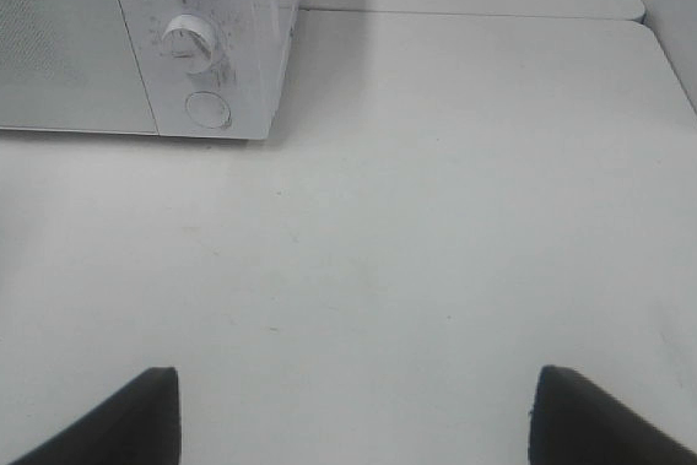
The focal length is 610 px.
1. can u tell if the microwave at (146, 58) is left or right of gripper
Left, I think.
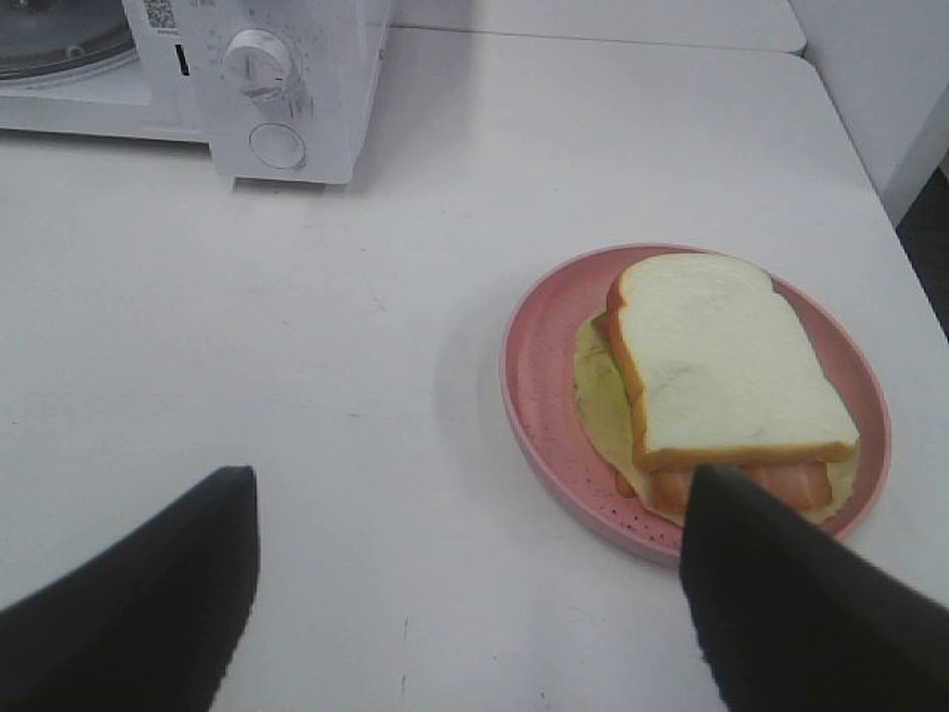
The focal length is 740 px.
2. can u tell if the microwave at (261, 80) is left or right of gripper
Left, I think.
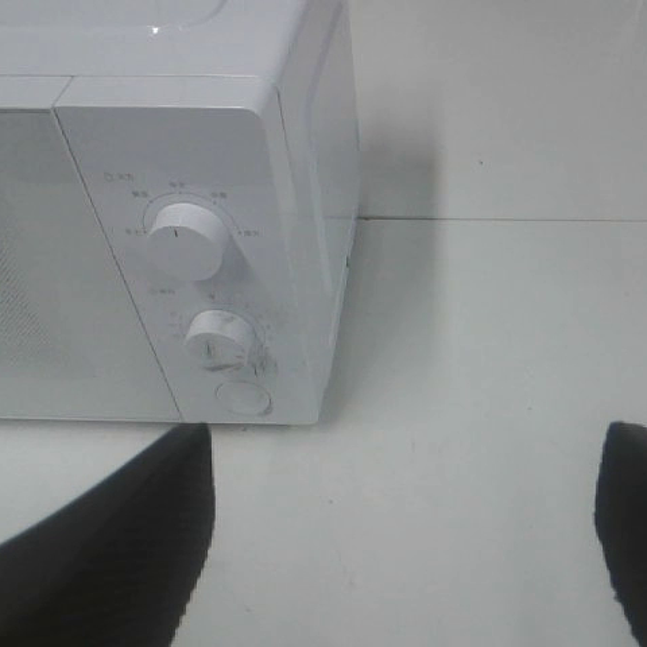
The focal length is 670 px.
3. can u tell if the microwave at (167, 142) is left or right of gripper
Left, I think.
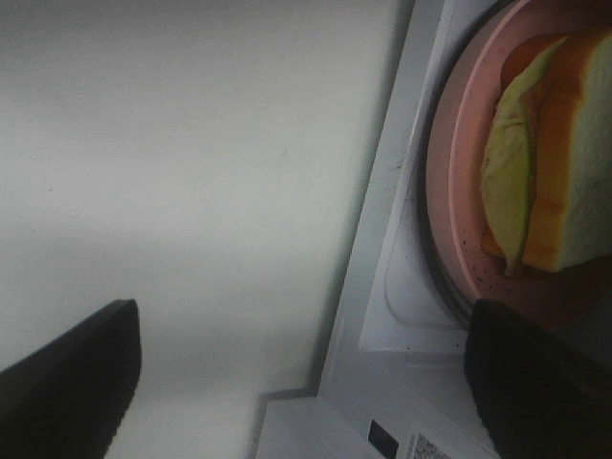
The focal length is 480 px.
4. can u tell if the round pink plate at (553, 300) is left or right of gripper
Right, I think.
